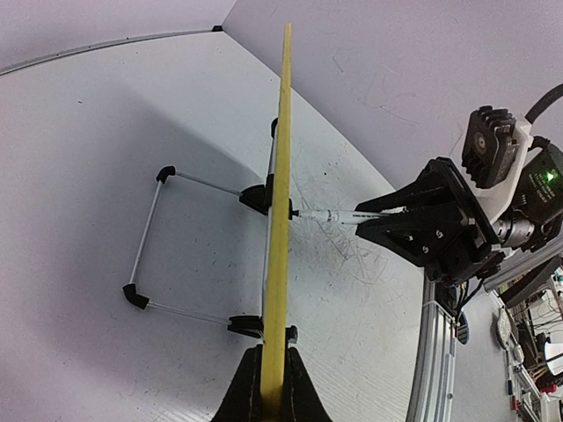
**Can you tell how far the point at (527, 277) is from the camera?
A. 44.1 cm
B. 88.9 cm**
B

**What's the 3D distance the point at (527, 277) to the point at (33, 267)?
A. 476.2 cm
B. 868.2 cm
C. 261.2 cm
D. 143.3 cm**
D

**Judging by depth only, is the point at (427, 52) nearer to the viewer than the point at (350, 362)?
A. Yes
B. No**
B

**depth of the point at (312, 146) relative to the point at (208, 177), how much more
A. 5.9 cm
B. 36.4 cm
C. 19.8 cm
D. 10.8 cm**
C

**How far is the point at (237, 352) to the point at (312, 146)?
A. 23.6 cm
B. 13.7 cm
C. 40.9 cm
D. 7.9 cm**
C

